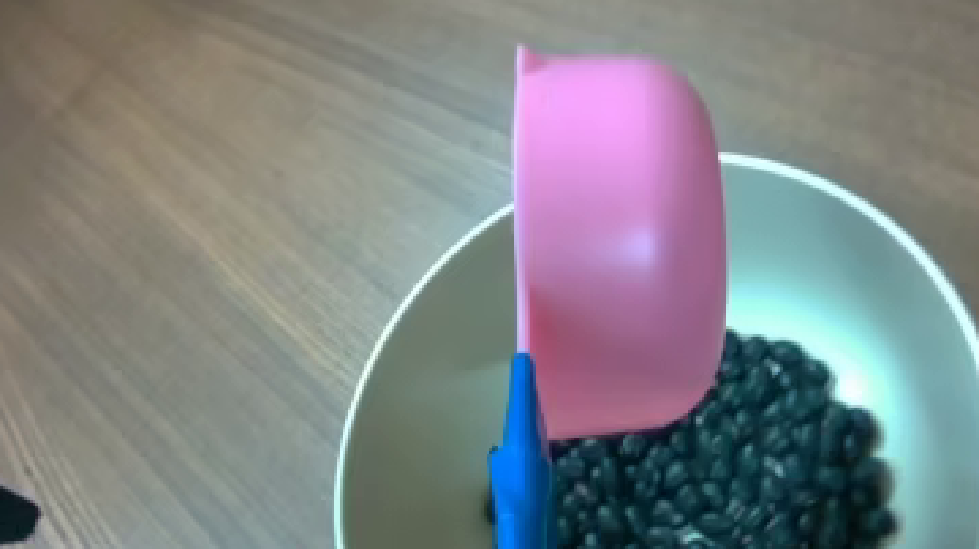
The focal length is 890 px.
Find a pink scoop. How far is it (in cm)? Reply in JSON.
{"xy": [621, 218], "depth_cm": 13.1}
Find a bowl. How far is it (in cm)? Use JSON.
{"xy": [838, 286], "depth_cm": 24.3}
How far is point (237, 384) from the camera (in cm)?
41.5
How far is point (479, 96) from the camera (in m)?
0.43
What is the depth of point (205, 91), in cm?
52.3
